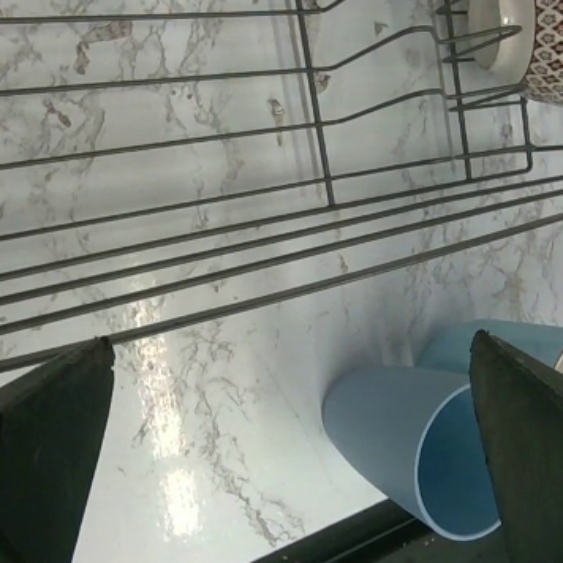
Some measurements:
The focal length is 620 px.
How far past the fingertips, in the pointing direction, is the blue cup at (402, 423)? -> 5.5cm
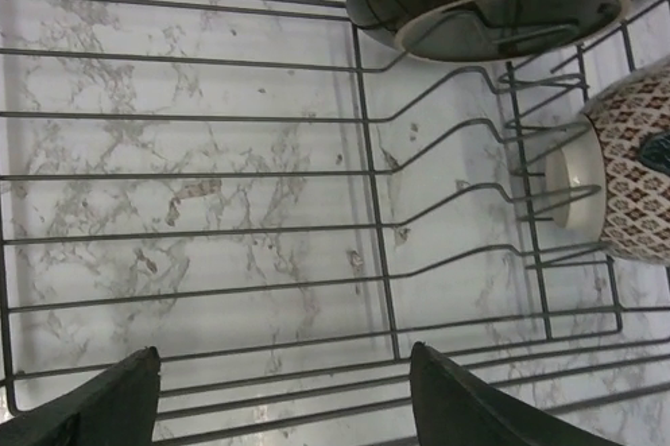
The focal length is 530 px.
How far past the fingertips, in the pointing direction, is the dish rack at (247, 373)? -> 6.7cm
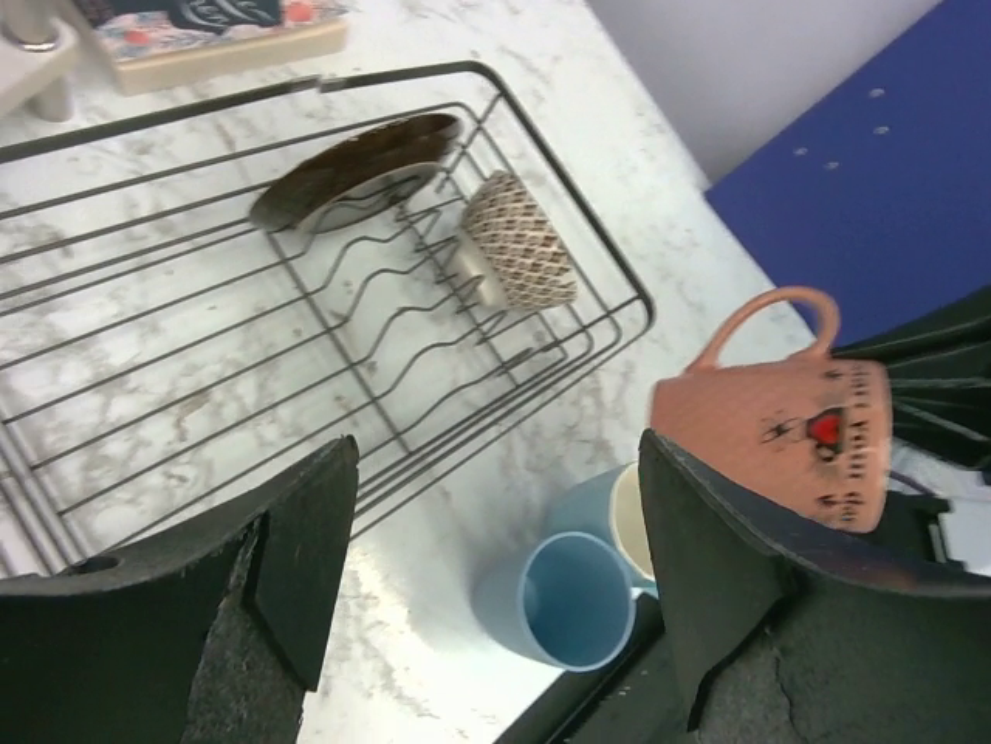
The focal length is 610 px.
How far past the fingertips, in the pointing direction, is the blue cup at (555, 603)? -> 6.8cm
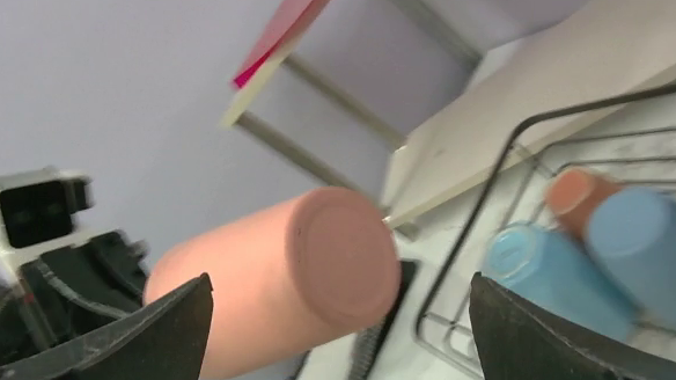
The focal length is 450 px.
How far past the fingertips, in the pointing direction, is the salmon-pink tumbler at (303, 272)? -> 1.6cm
